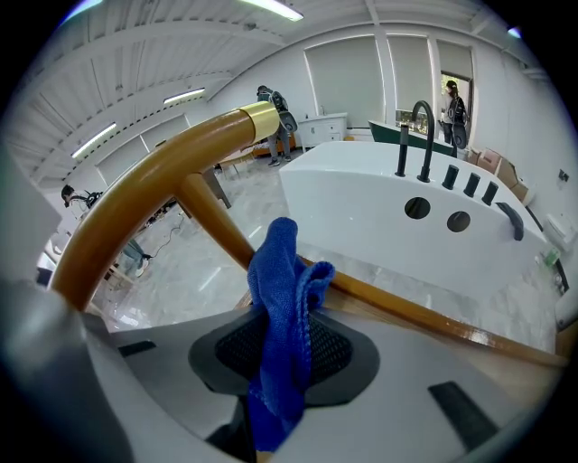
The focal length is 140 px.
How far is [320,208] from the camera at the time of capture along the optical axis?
2.423 feet

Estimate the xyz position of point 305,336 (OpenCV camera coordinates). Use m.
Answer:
(0.013, 0.066, 0.081)

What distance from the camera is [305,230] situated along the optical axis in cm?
94.7

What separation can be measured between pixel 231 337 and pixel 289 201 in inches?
32.66

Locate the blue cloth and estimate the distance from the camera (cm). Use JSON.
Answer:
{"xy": [281, 298], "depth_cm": 9.1}

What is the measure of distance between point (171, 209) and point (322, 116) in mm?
4032

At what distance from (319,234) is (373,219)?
374mm

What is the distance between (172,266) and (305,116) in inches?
150.56

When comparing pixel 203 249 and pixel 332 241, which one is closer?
pixel 332 241

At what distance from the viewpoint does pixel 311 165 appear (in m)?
0.65

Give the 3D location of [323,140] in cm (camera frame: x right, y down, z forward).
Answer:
(79.8, -208.5, 248.3)

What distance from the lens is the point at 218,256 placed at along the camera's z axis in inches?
48.06

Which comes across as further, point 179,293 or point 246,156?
point 246,156

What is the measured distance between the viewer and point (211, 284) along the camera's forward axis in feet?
3.31

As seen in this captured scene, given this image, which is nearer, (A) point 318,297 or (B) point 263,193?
(A) point 318,297

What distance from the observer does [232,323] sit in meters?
0.07

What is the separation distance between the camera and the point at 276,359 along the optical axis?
7.8 cm

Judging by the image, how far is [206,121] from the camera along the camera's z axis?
0.199 ft
